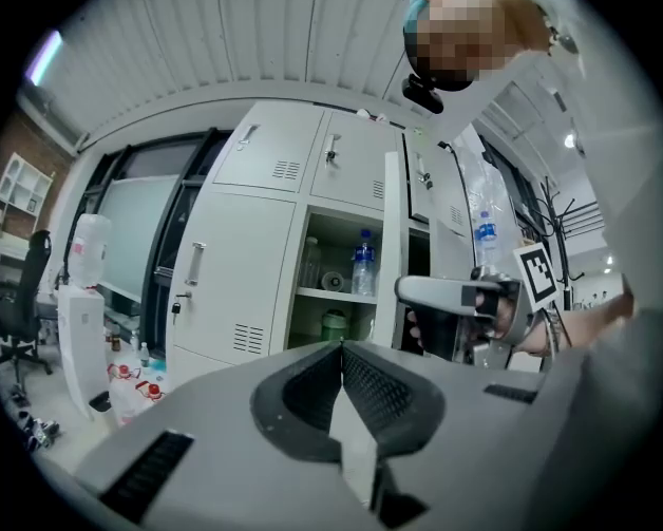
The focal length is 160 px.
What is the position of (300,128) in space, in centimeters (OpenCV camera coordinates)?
(-10.8, -46.4, 43.7)

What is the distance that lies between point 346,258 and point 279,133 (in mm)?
509

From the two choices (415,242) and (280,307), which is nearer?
(280,307)

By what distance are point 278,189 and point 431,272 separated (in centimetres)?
42.4

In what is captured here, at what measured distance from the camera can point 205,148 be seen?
111.3 cm

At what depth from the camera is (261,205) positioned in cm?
37.4

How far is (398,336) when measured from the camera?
349 millimetres

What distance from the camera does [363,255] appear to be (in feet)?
1.71

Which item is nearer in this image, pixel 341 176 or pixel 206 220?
pixel 206 220

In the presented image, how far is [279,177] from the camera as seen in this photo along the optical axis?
1.292ft

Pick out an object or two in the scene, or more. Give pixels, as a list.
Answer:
- water bottle [363,263]

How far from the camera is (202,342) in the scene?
0.976ft

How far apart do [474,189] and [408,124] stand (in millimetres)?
1144

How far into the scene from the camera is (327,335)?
1.611 ft

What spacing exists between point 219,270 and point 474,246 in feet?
2.63

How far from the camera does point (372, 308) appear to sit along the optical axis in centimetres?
52.0

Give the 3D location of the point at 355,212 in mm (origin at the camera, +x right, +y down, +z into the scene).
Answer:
(63, -140, 408)

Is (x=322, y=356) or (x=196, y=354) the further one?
(x=196, y=354)
